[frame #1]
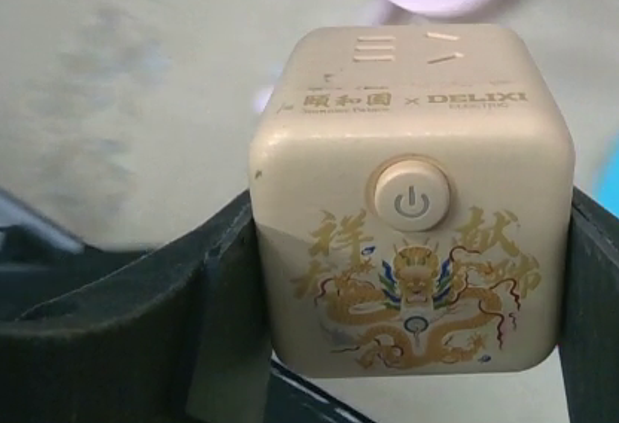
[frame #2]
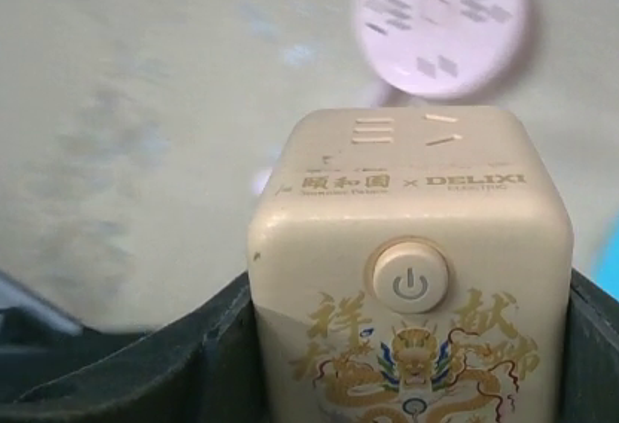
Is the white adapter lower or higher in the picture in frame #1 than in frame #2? higher
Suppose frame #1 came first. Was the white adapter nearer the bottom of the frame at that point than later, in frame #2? no
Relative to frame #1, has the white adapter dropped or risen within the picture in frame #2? dropped
